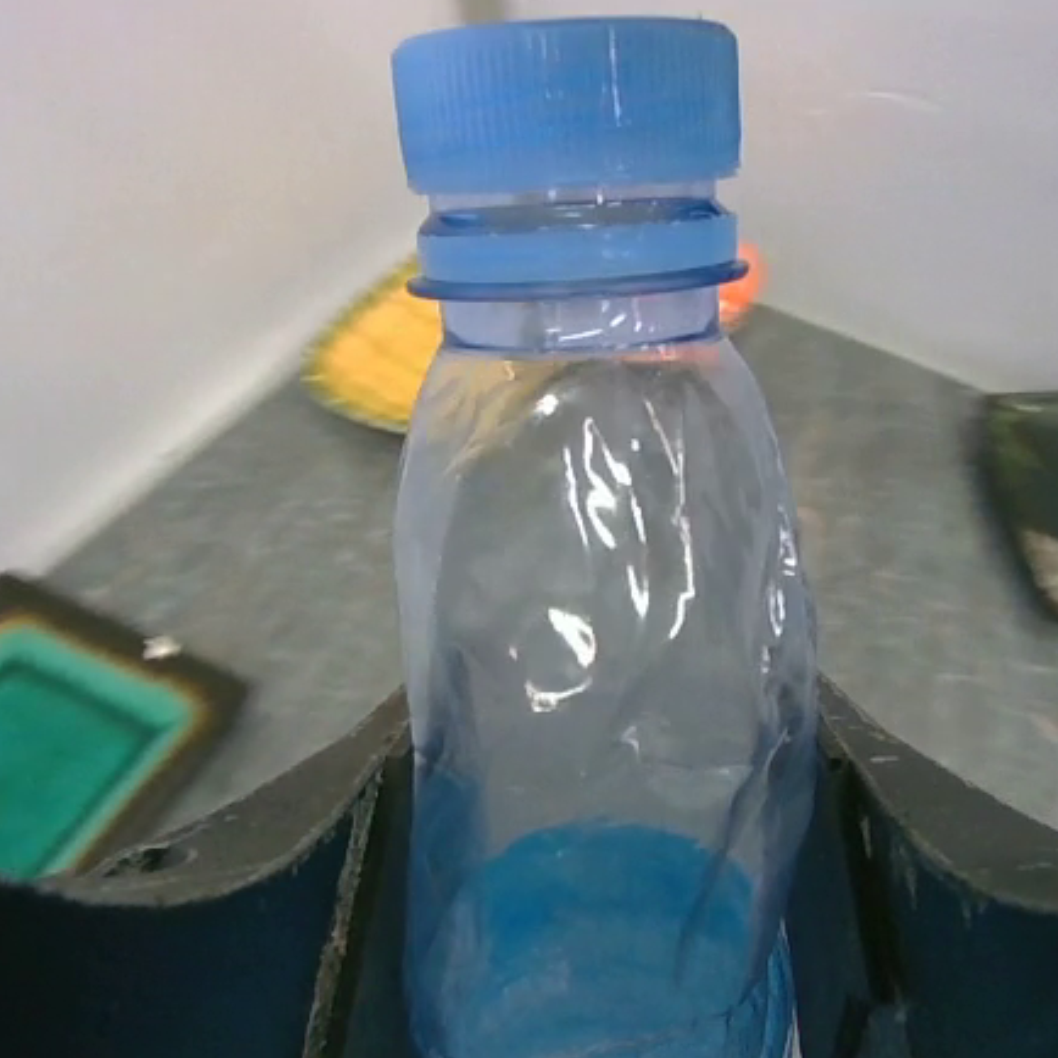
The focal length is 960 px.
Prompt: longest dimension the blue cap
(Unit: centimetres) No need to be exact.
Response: 3

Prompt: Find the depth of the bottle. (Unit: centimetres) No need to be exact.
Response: 9

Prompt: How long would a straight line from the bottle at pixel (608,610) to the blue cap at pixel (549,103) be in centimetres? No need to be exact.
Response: 4

